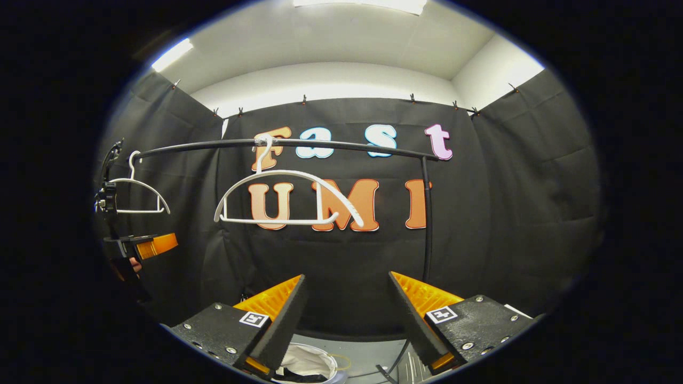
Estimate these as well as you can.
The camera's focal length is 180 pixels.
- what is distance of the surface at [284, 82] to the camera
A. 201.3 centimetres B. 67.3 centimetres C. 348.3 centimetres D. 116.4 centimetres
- D
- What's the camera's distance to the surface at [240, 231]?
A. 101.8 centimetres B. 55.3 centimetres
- A
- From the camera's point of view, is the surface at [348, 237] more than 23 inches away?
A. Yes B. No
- A
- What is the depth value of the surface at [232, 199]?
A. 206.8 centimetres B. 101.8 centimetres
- B
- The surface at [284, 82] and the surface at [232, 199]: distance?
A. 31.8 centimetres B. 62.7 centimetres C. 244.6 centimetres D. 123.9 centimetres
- D
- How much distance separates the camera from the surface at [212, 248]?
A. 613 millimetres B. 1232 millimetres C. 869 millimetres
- C
